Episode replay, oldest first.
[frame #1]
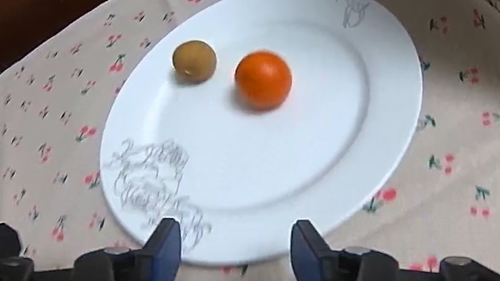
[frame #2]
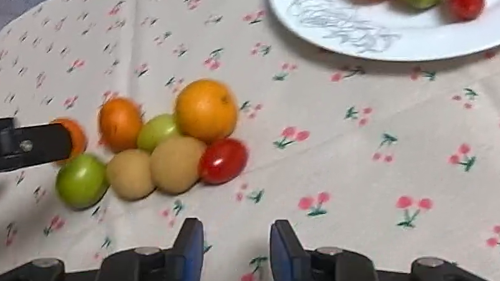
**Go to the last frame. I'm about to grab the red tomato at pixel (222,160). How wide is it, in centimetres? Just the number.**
2.2

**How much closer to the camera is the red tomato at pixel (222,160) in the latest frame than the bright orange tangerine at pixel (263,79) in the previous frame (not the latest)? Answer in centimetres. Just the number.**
4.2

